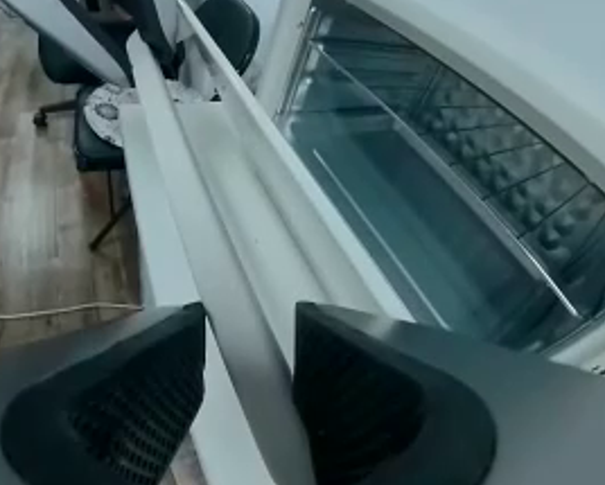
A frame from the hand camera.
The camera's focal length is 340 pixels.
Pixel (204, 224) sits 12.8 centimeters from the camera.
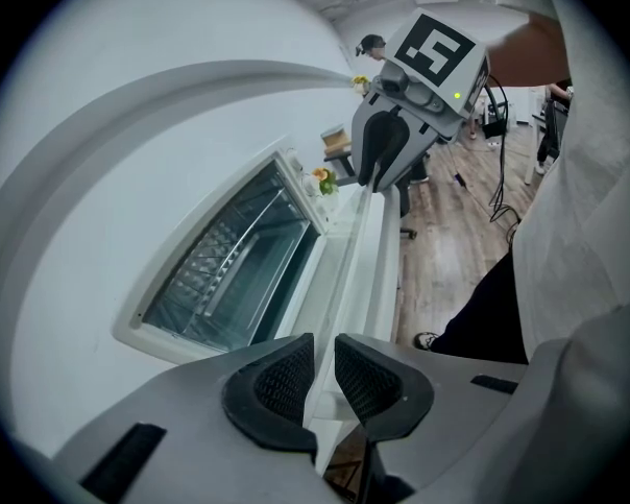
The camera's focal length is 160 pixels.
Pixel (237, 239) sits 45.8 centimeters from the camera.
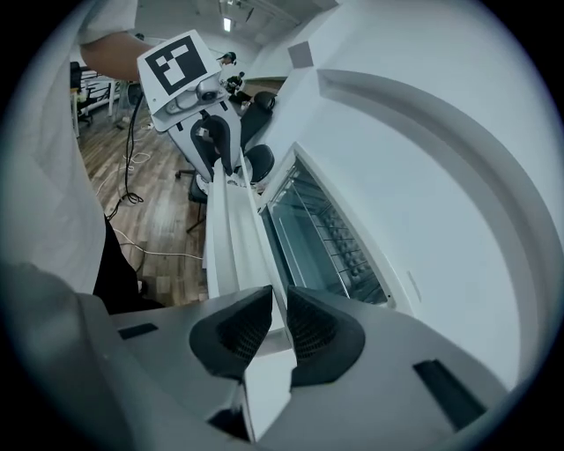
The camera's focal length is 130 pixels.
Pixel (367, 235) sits 14.9 centimeters from the camera.
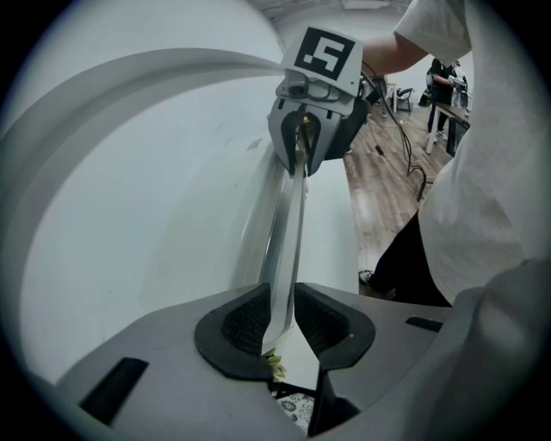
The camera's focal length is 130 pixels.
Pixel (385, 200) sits 110.0 centimeters from the camera.
